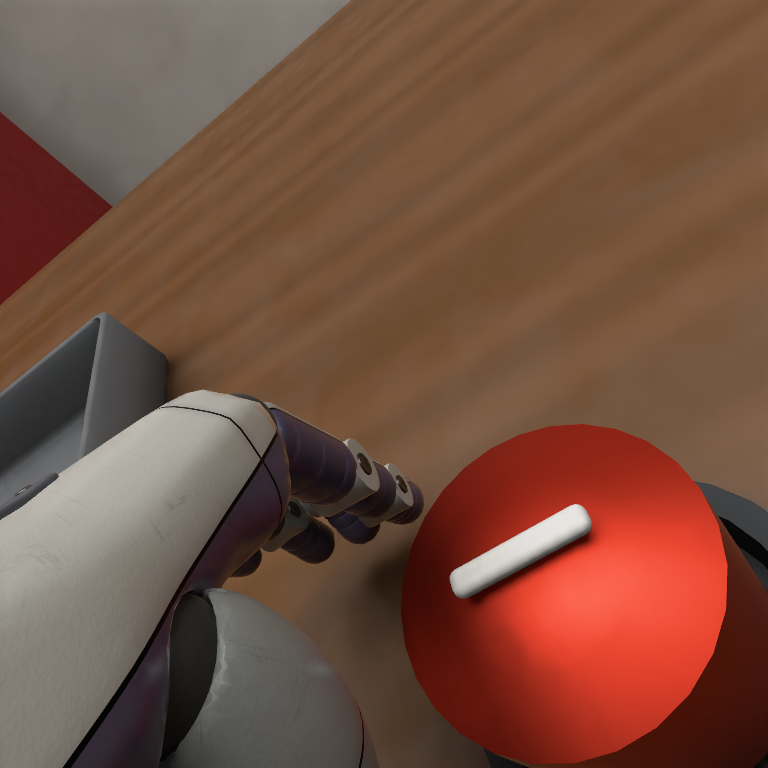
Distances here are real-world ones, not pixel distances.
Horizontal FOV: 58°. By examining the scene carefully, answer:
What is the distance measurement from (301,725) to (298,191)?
1.306 ft

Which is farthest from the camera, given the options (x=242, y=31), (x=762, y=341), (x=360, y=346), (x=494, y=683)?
(x=242, y=31)

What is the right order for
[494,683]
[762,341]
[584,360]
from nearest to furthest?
[494,683] → [762,341] → [584,360]

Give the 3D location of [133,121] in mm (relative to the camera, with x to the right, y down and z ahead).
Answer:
(-1114, -1167, 3085)

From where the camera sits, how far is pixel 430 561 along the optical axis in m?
0.151

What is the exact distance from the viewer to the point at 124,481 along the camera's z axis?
4.01 inches

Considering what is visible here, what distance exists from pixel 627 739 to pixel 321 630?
0.148 m

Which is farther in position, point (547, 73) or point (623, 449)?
point (547, 73)

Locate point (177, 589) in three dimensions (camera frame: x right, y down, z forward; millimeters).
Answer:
(-28, 28, 93)

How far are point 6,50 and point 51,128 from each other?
1.096ft

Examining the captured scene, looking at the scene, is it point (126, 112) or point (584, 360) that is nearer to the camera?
point (584, 360)

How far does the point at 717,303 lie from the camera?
22.3cm

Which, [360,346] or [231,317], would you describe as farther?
[231,317]

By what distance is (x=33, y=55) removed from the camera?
111.70 inches

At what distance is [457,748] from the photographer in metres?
0.194

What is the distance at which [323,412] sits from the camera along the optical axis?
1.020 feet

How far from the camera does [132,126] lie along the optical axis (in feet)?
10.164

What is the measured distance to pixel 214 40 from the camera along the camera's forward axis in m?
2.930

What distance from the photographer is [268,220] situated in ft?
1.487

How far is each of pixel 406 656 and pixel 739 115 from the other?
23.0 cm

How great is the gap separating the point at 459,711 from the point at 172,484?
71mm

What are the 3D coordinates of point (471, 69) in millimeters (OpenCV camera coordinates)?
(51, -183, 403)

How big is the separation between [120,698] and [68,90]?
11.186ft
